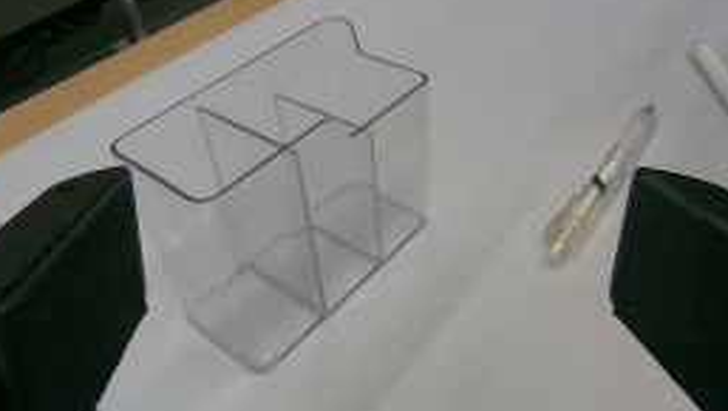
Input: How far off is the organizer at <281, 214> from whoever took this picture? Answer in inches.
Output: Its depth is about 9.2in.
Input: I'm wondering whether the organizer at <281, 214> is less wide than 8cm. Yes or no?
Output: no
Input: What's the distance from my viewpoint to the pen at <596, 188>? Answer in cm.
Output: The camera is 32.6cm from the pen at <596, 188>.
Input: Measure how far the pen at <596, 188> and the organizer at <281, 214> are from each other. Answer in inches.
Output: About 7.3in.
